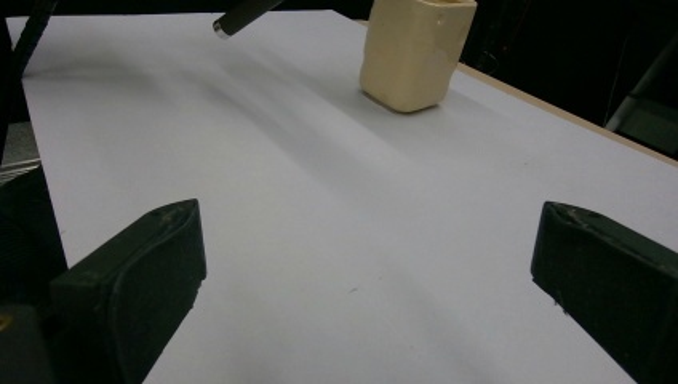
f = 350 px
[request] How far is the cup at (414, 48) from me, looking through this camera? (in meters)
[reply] I'd say 0.324 meters.
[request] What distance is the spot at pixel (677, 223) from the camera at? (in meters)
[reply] Roughly 0.280 meters.
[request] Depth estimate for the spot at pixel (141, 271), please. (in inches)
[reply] I'd estimate 2.5 inches.
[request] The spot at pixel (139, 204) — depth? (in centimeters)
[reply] 22.1 centimeters, roughly.
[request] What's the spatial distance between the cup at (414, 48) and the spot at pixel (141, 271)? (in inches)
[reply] Straight line: 12.5 inches.
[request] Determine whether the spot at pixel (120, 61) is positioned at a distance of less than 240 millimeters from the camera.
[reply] No.
